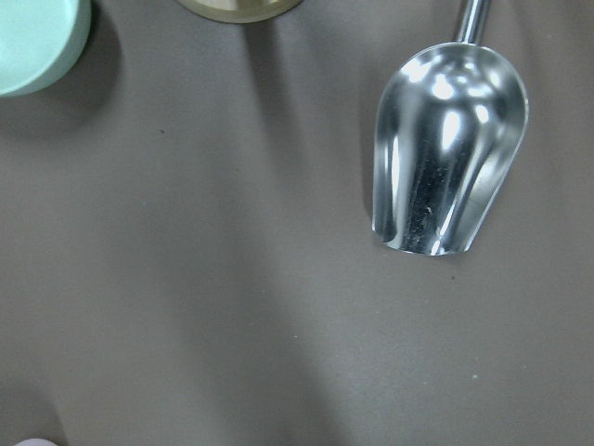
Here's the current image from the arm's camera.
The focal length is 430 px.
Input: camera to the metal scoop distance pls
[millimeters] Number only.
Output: 303
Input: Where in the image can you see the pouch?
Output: Not found
